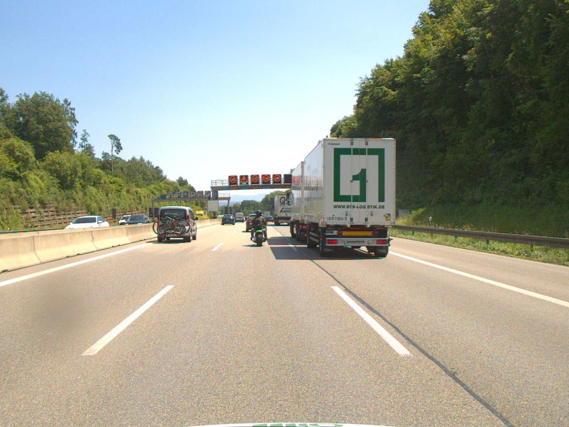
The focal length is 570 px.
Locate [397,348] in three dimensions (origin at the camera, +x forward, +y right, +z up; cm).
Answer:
(666, 130, -148)

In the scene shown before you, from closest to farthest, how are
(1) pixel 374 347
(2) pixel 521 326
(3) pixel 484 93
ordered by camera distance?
(1) pixel 374 347
(2) pixel 521 326
(3) pixel 484 93

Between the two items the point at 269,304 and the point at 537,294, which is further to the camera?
the point at 537,294

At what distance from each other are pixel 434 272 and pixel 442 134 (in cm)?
5163

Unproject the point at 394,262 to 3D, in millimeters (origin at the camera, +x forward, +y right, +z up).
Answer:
(19165, 3628, -1536)

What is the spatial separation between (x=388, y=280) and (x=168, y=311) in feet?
20.6

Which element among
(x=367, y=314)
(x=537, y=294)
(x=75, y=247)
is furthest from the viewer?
(x=75, y=247)

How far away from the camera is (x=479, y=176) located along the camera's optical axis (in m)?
45.5

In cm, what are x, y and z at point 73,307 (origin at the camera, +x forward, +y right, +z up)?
(924, -343, -146)

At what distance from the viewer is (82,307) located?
9.24 metres

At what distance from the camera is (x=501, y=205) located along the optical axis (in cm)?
3391

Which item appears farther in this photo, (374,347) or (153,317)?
(153,317)

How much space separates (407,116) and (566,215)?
47.7 m

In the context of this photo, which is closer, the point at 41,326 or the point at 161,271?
the point at 41,326

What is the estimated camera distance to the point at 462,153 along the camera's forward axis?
48523 millimetres

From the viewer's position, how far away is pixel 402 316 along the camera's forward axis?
28.7 feet

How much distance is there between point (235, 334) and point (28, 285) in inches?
262

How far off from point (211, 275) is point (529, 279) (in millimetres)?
7598

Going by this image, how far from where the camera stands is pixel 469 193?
142 ft

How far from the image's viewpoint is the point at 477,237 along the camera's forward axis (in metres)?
27.3

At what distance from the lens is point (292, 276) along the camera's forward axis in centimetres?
1411

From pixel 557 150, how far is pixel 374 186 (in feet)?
66.0

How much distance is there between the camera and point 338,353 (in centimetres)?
637
